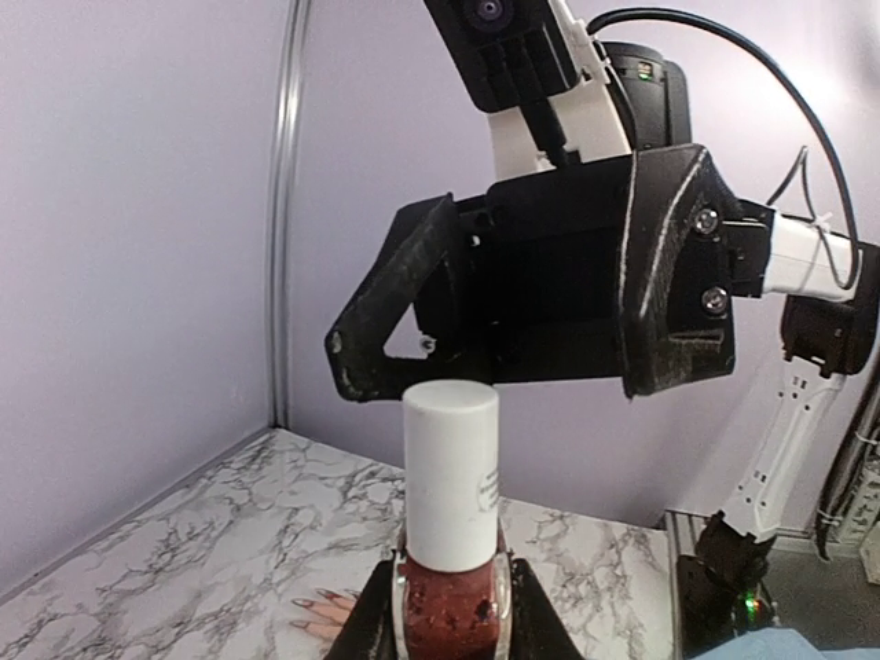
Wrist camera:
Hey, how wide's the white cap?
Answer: Looks like 1.5 centimetres.
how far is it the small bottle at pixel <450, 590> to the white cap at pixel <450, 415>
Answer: The distance is about 3.1 centimetres.
